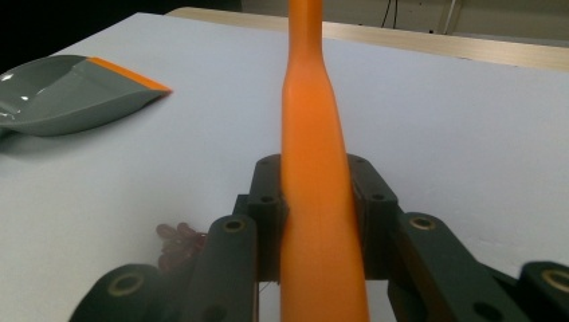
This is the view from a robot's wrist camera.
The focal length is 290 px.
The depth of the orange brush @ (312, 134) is 4.1 inches.
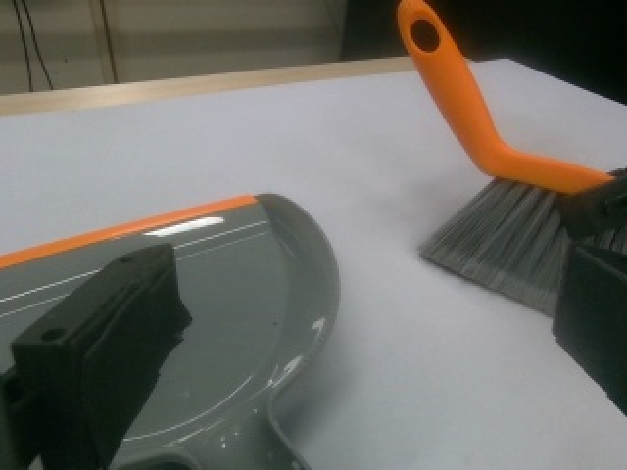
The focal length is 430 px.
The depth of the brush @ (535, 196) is 9.1 inches.
